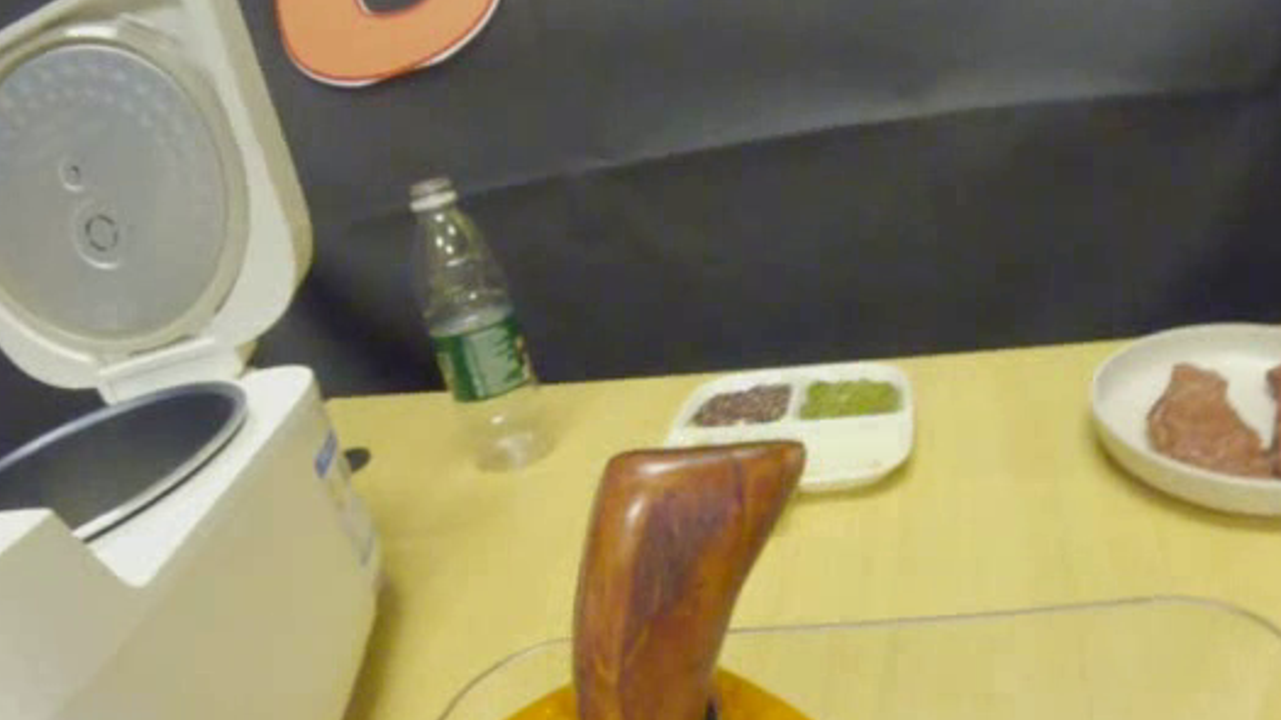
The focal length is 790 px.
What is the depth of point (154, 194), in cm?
33.0
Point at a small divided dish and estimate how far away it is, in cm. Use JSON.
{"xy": [857, 442], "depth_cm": 46.1}
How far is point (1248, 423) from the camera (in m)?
0.367
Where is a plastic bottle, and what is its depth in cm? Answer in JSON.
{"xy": [467, 308], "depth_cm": 50.7}
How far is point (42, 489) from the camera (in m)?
0.291
